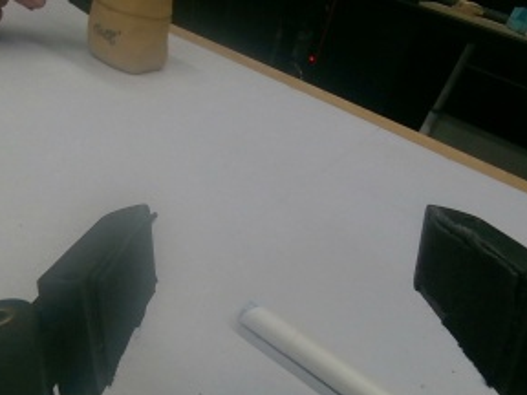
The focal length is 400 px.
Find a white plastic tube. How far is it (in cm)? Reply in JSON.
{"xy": [344, 379], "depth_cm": 17.8}
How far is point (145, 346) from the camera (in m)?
0.175
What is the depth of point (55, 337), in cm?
6.5
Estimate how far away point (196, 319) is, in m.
0.193
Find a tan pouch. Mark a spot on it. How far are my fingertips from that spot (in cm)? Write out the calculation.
Where the fingertips would meet: pixel (285, 242), depth ≈ 11.2 cm
Tan pouch: pixel (129, 22), depth ≈ 38.3 cm
Ahead = object depth - fingertip depth = 38.3 - 11.2 = 27.1 cm
Right of the fingertips ≈ -13.0 cm
Down from the fingertips ≈ -19.7 cm
Straight-line distance = √(ahead² + right² + down²) = √(27.1² + (-13.0)² + (-19.7)²) = 35.9 cm
